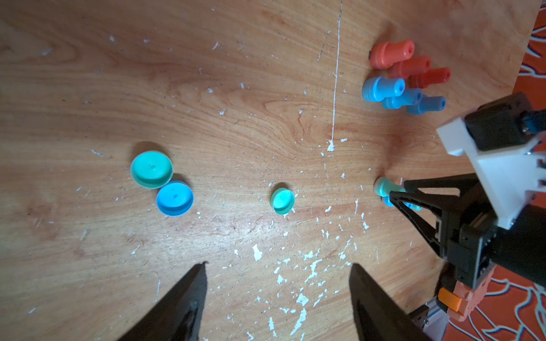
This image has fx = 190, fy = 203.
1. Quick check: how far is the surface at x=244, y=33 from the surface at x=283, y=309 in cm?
approx. 29.1 cm
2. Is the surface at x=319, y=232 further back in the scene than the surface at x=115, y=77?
yes
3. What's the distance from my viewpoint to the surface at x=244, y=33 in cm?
approx. 15.6 cm
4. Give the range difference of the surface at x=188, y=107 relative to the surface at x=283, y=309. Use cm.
approx. -9.8 cm
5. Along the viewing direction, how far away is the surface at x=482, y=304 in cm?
approx. 54.5 cm
